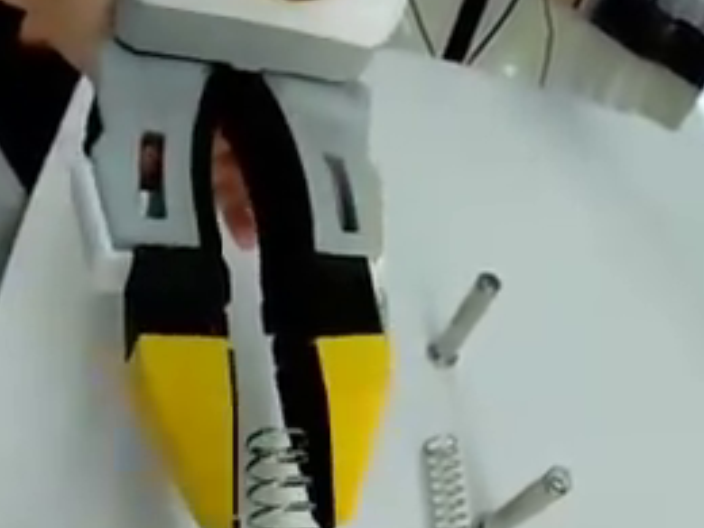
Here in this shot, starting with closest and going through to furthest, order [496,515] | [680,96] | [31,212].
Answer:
[496,515] < [31,212] < [680,96]

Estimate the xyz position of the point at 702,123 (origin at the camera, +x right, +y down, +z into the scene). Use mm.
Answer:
(2706, -1137, 3718)

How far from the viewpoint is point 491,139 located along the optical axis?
19.09 inches

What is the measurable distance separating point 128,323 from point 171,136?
5.1 cm

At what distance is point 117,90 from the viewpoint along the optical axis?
138 millimetres

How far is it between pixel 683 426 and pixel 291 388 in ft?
0.96

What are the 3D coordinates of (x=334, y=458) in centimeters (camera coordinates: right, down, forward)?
(-0.3, 4.4, 12.5)

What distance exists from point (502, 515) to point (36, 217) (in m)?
0.28

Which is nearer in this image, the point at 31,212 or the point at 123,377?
the point at 123,377

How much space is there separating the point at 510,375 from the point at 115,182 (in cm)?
23.3

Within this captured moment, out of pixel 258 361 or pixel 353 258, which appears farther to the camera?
pixel 258 361

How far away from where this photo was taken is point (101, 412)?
217 mm

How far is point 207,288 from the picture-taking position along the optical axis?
0.428 feet

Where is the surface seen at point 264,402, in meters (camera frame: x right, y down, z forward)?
(-0.038, 0.060, 0.244)

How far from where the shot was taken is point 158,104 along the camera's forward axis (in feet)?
0.47

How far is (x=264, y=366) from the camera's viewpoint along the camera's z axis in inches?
10.15

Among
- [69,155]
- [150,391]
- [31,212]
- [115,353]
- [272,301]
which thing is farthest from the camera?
[69,155]

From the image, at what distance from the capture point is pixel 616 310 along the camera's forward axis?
1.206 feet

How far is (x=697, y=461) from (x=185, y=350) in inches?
12.64

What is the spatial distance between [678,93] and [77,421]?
4947mm

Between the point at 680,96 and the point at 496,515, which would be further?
the point at 680,96

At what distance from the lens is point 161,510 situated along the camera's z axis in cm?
19.5

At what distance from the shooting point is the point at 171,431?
0.372ft
